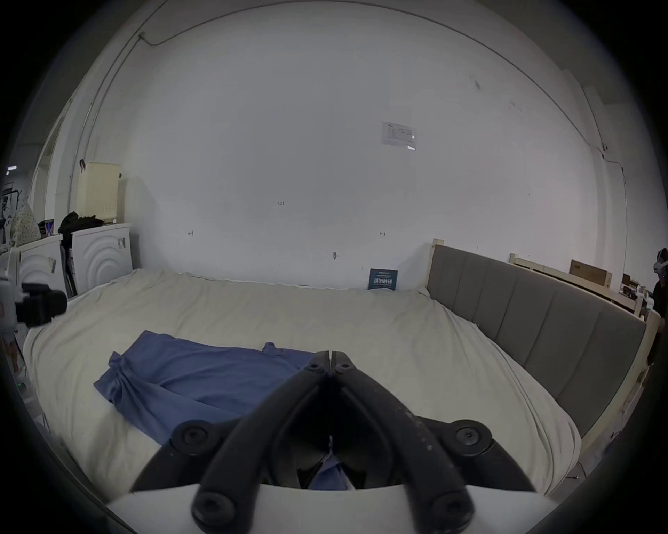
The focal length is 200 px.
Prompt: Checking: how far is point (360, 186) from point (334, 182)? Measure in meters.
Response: 0.152 m

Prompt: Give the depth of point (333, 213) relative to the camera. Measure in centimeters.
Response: 110.5 cm

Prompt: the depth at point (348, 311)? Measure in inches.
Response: 32.3 in

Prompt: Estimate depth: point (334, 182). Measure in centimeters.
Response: 106.5 cm

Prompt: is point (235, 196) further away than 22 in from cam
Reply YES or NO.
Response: YES

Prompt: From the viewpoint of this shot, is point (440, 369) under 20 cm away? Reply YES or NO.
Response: NO

